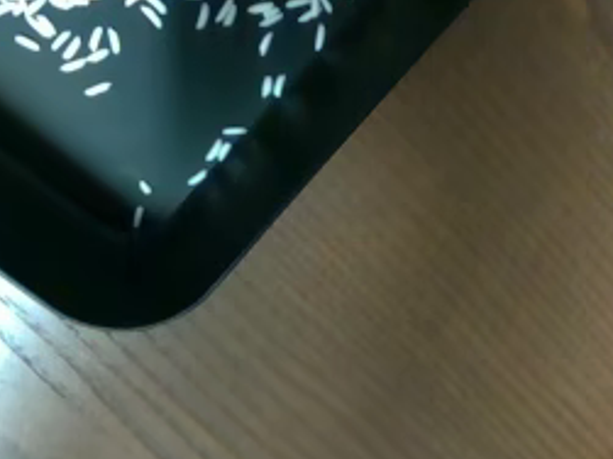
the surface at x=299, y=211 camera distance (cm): 22.3
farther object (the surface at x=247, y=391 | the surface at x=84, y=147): surface at x=247, y=391
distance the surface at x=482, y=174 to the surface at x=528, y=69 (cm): 3.2
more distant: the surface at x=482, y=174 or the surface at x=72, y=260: surface at x=482, y=174
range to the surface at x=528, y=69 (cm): 22.2
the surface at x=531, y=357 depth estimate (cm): 25.2
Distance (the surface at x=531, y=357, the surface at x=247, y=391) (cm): 8.8
